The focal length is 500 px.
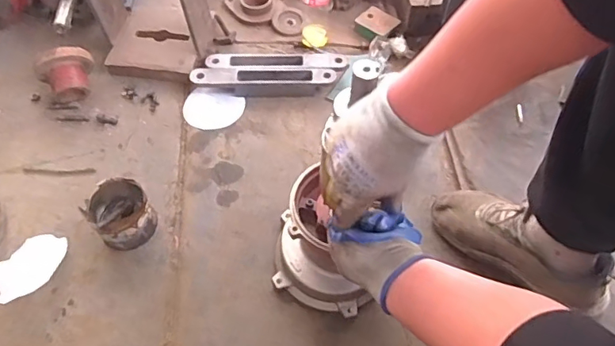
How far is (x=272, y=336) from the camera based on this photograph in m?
0.780

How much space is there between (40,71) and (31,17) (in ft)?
0.822

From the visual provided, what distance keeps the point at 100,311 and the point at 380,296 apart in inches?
20.37

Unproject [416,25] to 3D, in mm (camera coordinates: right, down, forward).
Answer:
(252, -340, 1160)

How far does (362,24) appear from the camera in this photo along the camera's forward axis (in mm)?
1158

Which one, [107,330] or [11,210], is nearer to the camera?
[107,330]

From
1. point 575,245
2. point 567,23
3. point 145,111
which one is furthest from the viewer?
point 145,111

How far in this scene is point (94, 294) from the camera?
83.3 cm

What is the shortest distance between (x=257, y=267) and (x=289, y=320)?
0.108 meters

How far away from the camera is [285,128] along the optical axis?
40.32 inches

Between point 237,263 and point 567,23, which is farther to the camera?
point 237,263

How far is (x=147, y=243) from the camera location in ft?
2.891

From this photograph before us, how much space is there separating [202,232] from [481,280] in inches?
21.38

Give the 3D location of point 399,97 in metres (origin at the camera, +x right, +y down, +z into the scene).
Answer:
(0.079, -0.065, 0.428)

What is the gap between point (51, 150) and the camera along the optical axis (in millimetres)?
1002

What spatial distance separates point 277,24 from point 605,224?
0.813 meters

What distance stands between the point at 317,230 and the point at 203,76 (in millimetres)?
474

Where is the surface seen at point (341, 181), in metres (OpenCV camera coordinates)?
(0.034, 0.008, 0.492)

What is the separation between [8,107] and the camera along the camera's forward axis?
1074mm

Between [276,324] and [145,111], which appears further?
[145,111]

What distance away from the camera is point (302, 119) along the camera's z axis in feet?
3.405

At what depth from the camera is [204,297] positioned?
2.713 feet

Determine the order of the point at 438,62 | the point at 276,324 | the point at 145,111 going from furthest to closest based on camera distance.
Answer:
the point at 145,111, the point at 276,324, the point at 438,62
